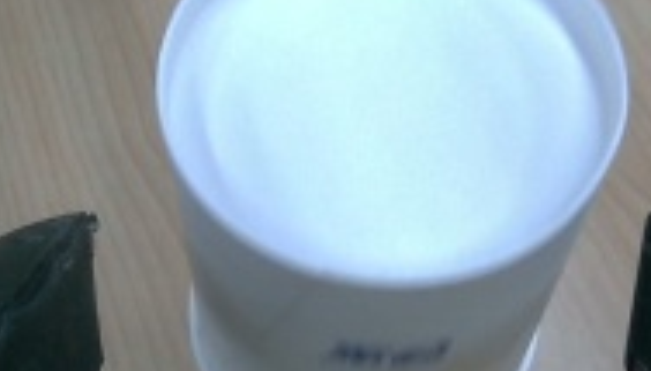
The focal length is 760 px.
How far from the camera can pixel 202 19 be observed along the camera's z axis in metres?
0.101

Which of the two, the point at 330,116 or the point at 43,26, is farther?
the point at 43,26

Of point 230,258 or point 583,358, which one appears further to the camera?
point 583,358

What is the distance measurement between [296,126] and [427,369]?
3.7cm

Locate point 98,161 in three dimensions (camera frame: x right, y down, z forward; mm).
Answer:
(-87, -9, 288)

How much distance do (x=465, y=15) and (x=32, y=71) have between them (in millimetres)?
248

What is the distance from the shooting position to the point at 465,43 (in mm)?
102

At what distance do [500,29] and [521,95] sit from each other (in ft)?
0.034

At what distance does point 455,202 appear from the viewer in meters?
0.091

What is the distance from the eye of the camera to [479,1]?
0.105m

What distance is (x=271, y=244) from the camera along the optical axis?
0.282 feet

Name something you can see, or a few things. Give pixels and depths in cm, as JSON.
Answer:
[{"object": "top cup", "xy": [386, 150], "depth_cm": 9.4}]

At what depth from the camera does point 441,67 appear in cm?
10.0

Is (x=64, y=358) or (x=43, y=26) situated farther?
(x=43, y=26)

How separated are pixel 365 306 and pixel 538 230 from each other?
22 millimetres

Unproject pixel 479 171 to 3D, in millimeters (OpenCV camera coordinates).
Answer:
(19, -2, 93)

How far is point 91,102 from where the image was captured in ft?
0.985

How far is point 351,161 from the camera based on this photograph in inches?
3.66
